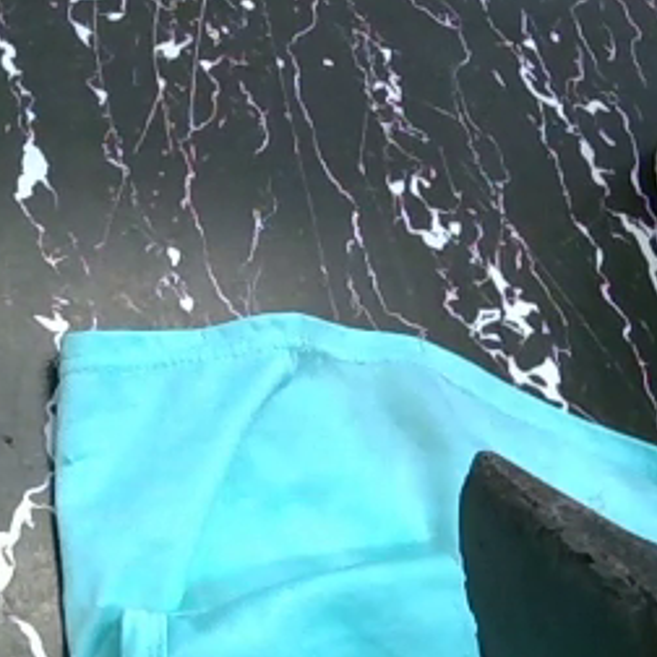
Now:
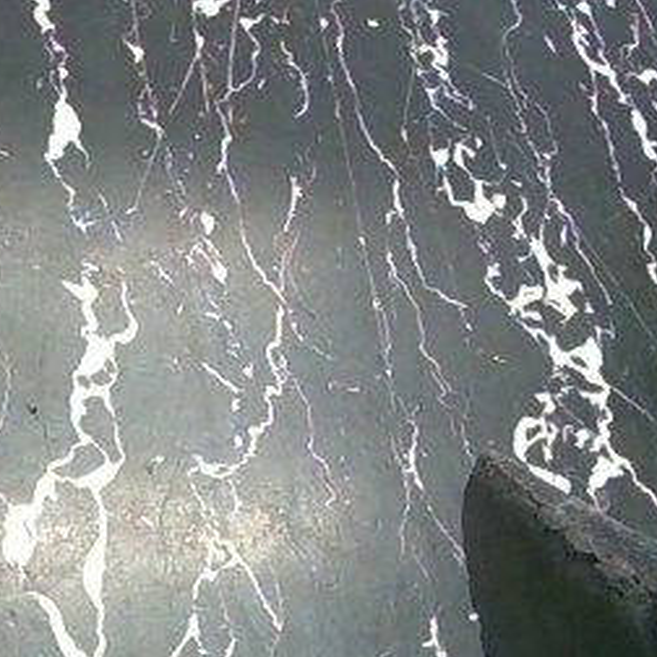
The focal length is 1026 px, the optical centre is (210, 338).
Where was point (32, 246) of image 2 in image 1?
[4, 282]
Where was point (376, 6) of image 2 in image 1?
[330, 46]
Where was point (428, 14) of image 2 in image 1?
[381, 52]
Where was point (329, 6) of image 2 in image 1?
[285, 47]
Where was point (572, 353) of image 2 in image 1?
[531, 372]
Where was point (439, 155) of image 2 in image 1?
[395, 186]
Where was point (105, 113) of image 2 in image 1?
[72, 153]
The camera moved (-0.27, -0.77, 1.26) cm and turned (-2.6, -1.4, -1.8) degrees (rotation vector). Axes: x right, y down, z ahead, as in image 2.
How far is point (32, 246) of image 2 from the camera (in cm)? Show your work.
Same point in image 1: (4, 282)
Lens distortion: small
Corrected for the turn = (4, 282) rotated by (2.6, 1.4, 1.8) degrees = (32, 229)
Parallax in y = 229 - 246 = -17 px
Pixels from centre = 229 - 338 = -109 px
Depth = (focal length * move down - pixels from centre * move ahead) / parallax = (1026 * (-0.77) - (-109) * 1.26) / (-17) = (-790.02 - (-137.34)) / (-17) = -652.68 / (-17) = 38.4 cm
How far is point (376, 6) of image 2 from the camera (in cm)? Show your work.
Same point in image 1: (330, 46)
Lens distortion: small
Corrected for the turn = (330, 46) rotated by (2.6, 1.4, 1.8) degrees = (367, -2)
Parallax in x = 367 - 376 = -9 px, too small to triangulate
Depth by eye: about 48.8 cm
